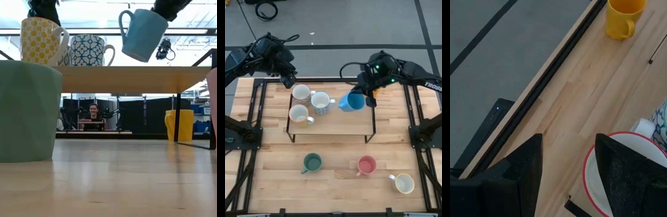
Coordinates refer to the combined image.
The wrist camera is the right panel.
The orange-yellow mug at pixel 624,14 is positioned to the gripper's right.
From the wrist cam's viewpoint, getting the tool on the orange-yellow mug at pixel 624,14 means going up.
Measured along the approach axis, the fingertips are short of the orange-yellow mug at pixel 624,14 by 14.9 inches.
